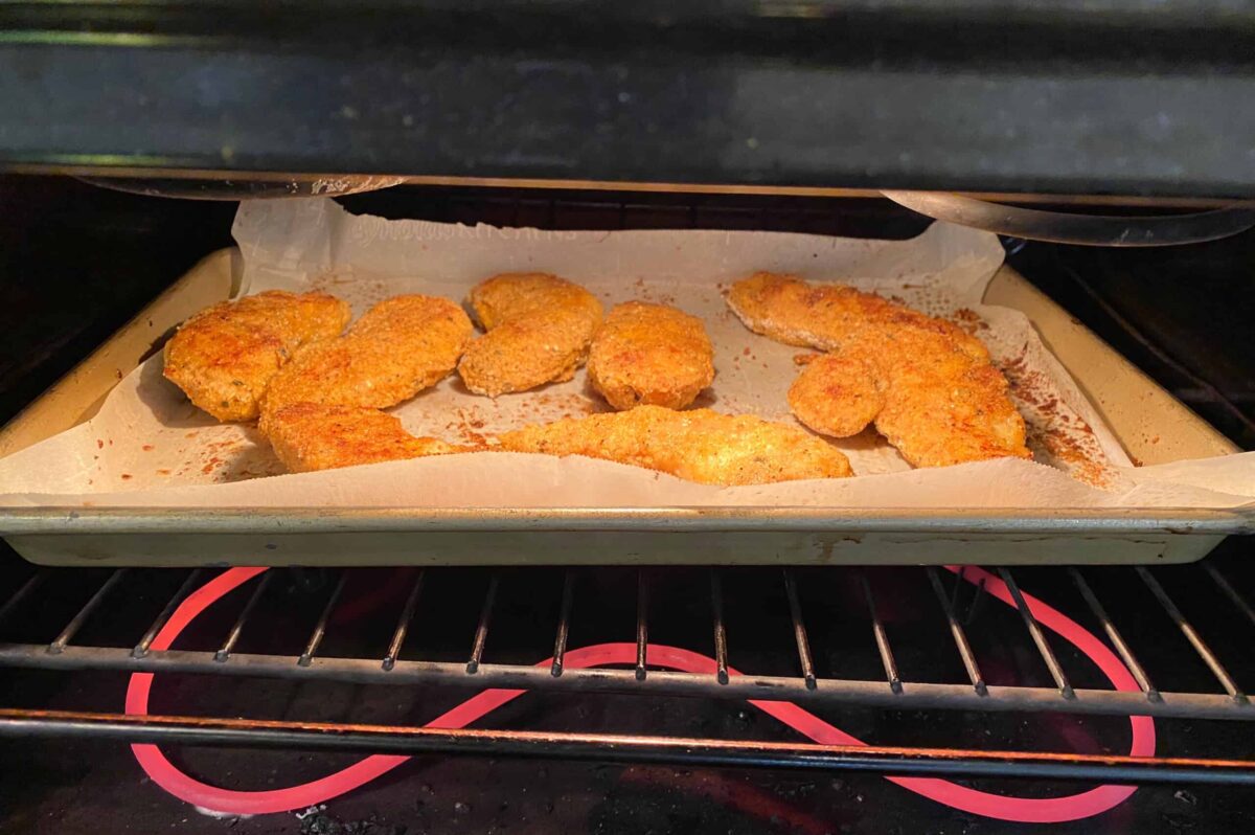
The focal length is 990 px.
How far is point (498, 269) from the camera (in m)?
0.58
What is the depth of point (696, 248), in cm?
57.6
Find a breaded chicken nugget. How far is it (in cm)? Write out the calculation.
Position in the image: (689, 446)
Opposite edges: (501, 435), (847, 460)
Apparent size = √((847 − 501)² + (460 − 435)²) = 347 px
Physical size ≈ 15.2 cm
Depth = focal length × physical size ÷ apparent size = 990 × 15.2 ÷ 347 = 43.4 cm
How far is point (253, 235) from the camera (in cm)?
55.5
